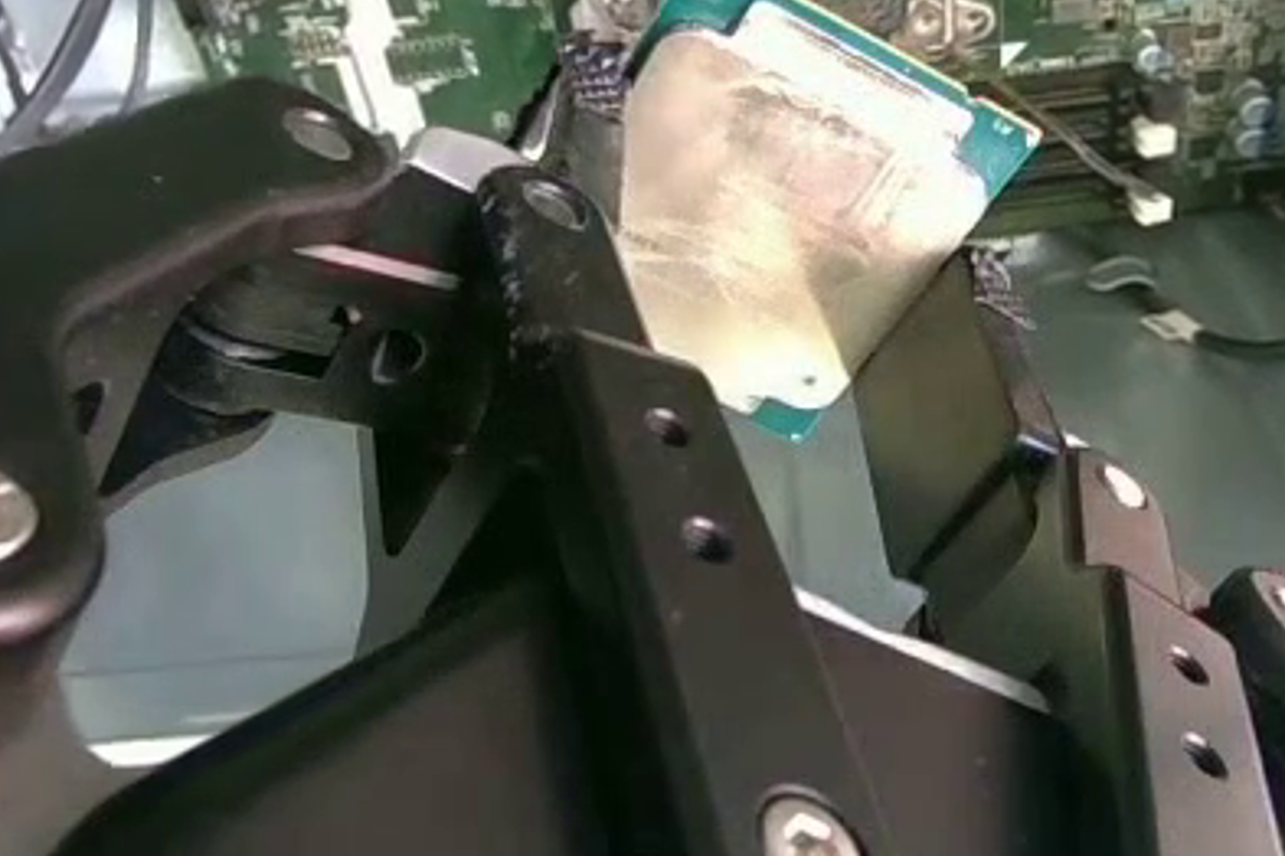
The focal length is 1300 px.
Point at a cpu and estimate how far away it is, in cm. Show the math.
Location: (799, 204)
Edge pixels: (620, 120), (920, 286)
Size in the image = √((920 - 620)² + (286 - 120)²) = 343 px
Real size ≈ 4.0 cm
Depth = focal length × real size / size in the image = 1300 × 4.0 / 343 = 15.2 cm
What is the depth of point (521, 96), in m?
0.326
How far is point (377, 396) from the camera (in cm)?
10.8
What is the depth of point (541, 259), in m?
0.105
